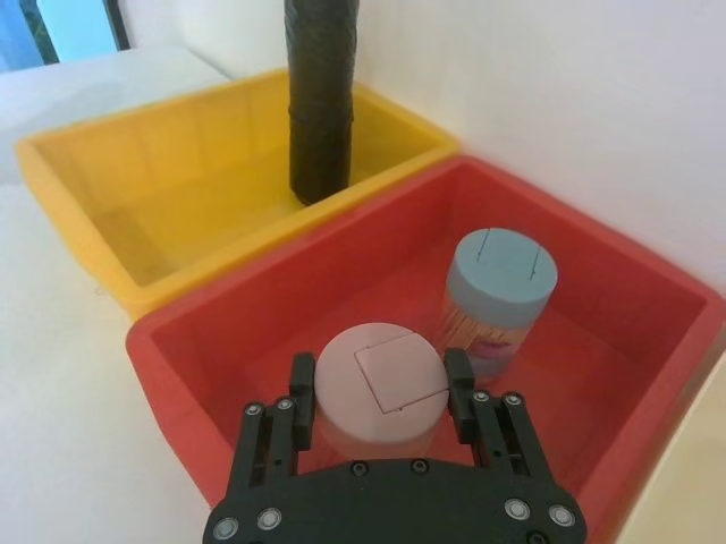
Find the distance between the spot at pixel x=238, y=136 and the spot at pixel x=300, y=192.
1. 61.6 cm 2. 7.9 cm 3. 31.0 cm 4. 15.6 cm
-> 2
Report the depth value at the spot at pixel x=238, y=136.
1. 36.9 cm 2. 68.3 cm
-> 1
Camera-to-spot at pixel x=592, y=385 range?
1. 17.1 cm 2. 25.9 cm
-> 2
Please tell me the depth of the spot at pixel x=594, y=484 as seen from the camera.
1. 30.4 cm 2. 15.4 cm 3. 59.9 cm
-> 2
